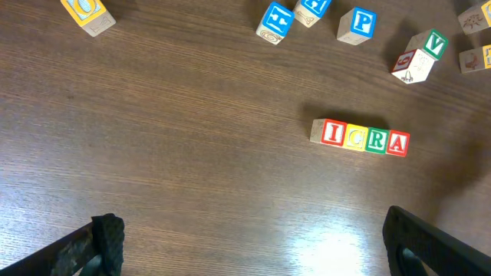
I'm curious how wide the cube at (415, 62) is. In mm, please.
41 millimetres
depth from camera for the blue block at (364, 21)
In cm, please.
29.7 centimetres
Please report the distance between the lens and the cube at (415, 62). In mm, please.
313 millimetres
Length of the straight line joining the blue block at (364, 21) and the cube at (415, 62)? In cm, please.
8.7 centimetres
